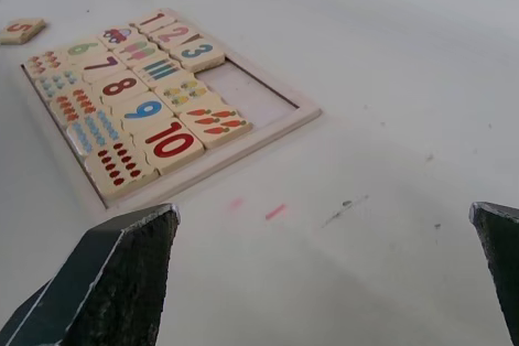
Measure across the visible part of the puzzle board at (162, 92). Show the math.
True span ≈ 12.6 cm
Endpoints: (57, 151), (235, 53)
Apparent span = √((235 − 57)² + (151 − 53)²) = 203 px
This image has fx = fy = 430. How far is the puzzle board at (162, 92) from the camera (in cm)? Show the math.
Distance from the camera = focal length × true span ÷ apparent span = 430 × 12.6 ÷ 203 = 26.7 cm
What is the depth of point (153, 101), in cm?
25.0
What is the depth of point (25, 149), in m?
0.240
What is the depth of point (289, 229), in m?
0.179
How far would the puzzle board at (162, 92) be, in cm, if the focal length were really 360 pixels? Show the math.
Distance from the camera = focal length × true span ÷ apparent span = 360 × 12.6 ÷ 203 = 22.3 cm
